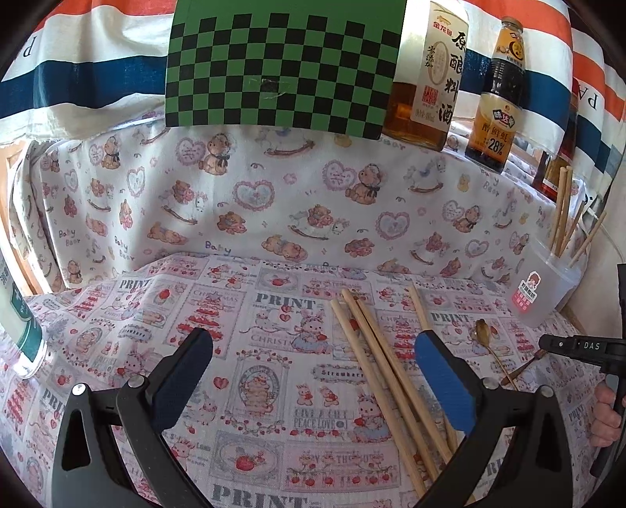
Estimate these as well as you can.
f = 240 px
Operator: The loose chopsticks at [387, 371] — depth? Reply in plain English.
Robot: The loose chopsticks at [387, 371] is at a depth of 162 millimeters.
Operator: the checkered board at [282, 67] further from lens than the printed cloth at [254, 313]
Reply YES or NO.
Robot: NO
Operator: Determine the distance from point [446, 152] to the printed cloth at [254, 313]. Reply in plain English.
Robot: As the crow flies, point [446, 152] to the printed cloth at [254, 313] is 248 millimeters.
Operator: Compute the depth difference, point [514, 208] minus point [333, 423]. Reply in plain English.
Robot: Seen from the camera, point [514, 208] lies further off than point [333, 423] by about 87 millimeters.
